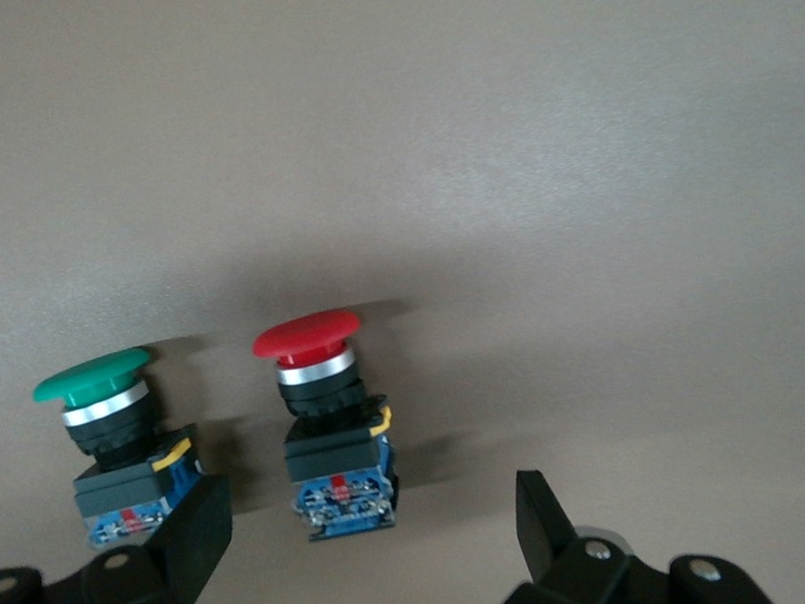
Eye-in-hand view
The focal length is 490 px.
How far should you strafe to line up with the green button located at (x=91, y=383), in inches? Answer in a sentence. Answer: The side-to-side move that centers the gripper on the green button located at (x=91, y=383) is 4.2 inches to the left.
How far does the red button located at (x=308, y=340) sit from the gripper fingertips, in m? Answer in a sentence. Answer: The distance from the fingertips to the red button located at (x=308, y=340) is 0.053 metres.
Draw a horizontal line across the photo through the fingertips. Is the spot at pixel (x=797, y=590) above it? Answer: No.
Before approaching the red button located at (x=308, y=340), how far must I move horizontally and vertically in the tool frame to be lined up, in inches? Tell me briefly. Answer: You'd move 0.9 inches to the left and 1.8 inches up.
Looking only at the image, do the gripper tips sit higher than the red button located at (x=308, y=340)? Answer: No.
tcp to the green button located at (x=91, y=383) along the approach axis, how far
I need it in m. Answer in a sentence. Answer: The fingertips would draw level with the green button located at (x=91, y=383) after a forward move of 0.022 metres.
